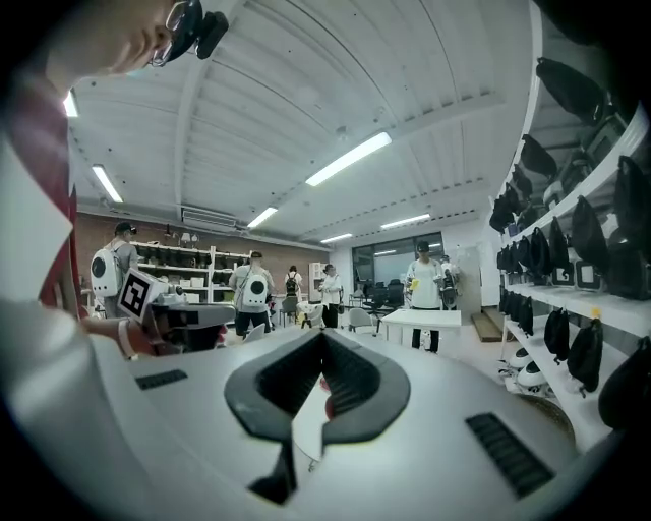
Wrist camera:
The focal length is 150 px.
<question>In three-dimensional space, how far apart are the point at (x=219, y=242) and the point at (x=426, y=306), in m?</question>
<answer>4.878 meters.</answer>
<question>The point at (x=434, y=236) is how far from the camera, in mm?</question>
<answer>4281 millimeters.</answer>
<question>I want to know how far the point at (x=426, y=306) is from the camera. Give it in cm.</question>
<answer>176.5 centimeters.</answer>
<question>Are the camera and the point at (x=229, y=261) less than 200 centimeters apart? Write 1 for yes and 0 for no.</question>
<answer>0</answer>
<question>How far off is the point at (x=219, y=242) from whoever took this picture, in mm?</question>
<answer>3790 millimeters.</answer>
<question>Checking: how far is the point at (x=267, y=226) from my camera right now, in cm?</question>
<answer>455.0 centimeters.</answer>
